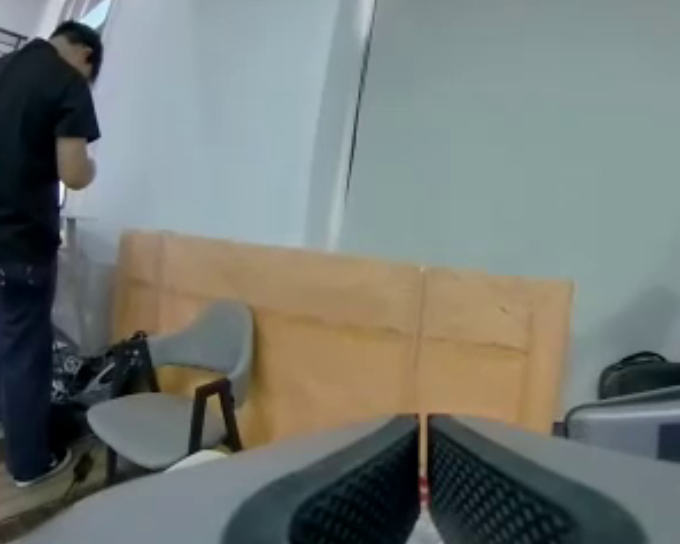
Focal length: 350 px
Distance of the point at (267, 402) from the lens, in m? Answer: It's roughly 1.279 metres from the lens.
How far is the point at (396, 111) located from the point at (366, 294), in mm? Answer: Around 734 millimetres, point to point.
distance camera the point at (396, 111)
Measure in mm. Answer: Depth: 1250 millimetres.
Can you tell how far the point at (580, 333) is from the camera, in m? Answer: Roughly 0.957 metres.
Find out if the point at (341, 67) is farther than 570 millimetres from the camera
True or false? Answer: True.
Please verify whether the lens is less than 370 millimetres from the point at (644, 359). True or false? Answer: False.
